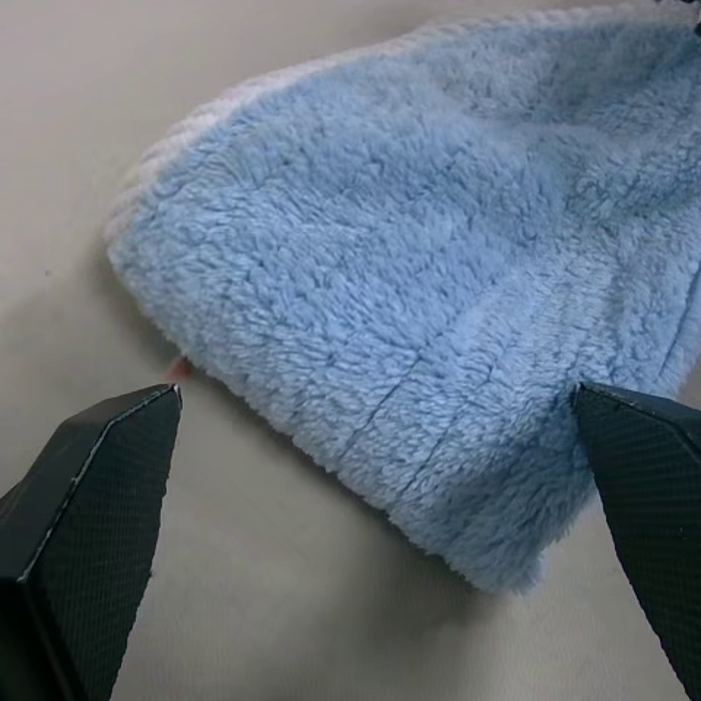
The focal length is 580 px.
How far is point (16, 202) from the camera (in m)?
0.153
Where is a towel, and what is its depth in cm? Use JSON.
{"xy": [437, 227], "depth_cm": 11.2}
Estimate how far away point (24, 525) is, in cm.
6.0
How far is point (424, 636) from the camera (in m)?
0.101
